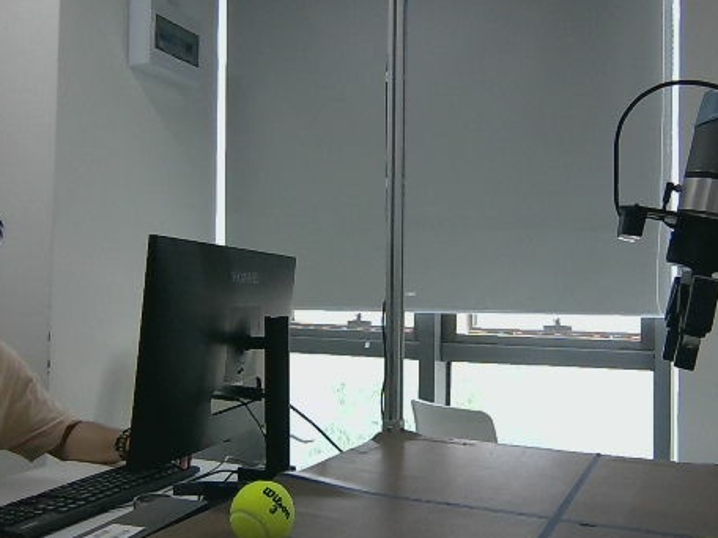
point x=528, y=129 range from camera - 252 cm.
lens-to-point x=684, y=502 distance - 95 cm.
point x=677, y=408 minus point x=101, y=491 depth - 95 cm.
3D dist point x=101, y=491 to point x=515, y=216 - 169 cm.
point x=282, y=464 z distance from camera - 118 cm.
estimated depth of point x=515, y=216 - 253 cm.
